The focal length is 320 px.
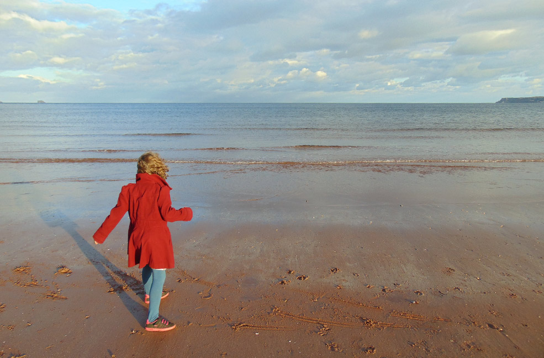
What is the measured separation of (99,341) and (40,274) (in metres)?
1.93

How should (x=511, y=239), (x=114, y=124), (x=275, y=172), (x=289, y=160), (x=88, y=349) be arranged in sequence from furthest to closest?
(x=114, y=124)
(x=289, y=160)
(x=275, y=172)
(x=511, y=239)
(x=88, y=349)

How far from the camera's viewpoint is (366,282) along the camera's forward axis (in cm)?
416

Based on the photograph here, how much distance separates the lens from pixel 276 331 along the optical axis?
3266 mm

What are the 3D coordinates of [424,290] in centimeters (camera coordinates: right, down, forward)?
(188, 138, 396)

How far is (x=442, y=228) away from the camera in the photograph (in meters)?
5.91

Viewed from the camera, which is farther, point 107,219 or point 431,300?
point 431,300

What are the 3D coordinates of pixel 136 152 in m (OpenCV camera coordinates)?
(-7.16, -1.39, 16.95)

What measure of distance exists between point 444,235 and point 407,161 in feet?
28.1

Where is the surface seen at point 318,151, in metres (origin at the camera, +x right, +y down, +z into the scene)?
(2.51, -1.46, 17.12)

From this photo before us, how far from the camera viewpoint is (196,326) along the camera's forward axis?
3.36 m

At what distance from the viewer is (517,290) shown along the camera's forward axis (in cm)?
394

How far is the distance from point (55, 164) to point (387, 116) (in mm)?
50024

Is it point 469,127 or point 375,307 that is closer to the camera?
point 375,307

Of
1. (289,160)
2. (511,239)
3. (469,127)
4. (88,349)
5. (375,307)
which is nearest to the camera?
(88,349)

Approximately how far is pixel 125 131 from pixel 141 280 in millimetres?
27816

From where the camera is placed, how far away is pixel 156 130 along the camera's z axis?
30.3 metres

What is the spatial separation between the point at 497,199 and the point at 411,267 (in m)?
4.85

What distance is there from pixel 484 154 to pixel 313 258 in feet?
47.0

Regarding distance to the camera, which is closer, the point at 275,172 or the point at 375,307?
the point at 375,307

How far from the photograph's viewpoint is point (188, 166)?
1311cm

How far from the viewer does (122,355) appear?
2.98 m

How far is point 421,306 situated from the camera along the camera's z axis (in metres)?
3.66
